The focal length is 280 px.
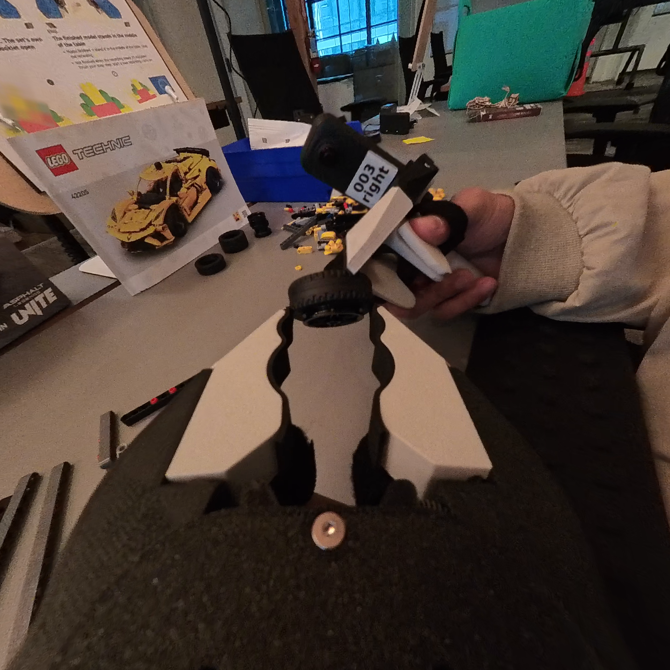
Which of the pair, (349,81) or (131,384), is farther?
(349,81)

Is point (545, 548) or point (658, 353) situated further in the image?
point (658, 353)

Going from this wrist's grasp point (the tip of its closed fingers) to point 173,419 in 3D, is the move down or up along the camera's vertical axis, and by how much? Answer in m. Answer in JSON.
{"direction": "down", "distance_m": 0.037}

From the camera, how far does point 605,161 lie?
88.0 centimetres

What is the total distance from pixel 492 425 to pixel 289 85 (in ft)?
5.710

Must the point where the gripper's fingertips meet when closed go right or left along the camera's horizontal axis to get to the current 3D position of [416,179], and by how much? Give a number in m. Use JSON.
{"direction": "right", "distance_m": 0.047}

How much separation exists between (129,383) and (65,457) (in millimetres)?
73

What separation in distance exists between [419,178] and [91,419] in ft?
1.065

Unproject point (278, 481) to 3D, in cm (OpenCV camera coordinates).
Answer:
(-3.7, 9.7, 18.5)

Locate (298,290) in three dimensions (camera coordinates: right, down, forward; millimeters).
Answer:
(-16, -20, 126)

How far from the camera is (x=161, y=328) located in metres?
0.335

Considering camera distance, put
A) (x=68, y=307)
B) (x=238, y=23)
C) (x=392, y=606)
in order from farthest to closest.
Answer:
1. (x=238, y=23)
2. (x=68, y=307)
3. (x=392, y=606)

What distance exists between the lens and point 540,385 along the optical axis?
188mm

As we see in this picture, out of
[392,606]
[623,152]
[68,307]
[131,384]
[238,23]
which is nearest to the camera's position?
[392,606]

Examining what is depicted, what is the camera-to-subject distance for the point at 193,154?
0.445 m

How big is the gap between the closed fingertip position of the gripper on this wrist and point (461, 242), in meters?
0.105

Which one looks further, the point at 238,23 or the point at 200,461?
the point at 238,23

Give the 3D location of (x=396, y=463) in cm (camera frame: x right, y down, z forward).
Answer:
(1.6, 3.2, 7.1)

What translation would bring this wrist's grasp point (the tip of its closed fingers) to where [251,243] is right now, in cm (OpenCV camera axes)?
(-14.3, -14.1, 32.5)

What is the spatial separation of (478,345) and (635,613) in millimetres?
157

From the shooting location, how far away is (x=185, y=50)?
3.497m

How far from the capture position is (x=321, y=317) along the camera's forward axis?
0.423 ft

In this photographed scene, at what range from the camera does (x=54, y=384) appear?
0.952ft

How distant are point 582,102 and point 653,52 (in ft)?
17.239

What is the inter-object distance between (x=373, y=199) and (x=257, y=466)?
24.8cm

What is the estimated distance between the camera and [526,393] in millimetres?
186

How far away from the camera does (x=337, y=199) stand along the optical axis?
46.0 centimetres
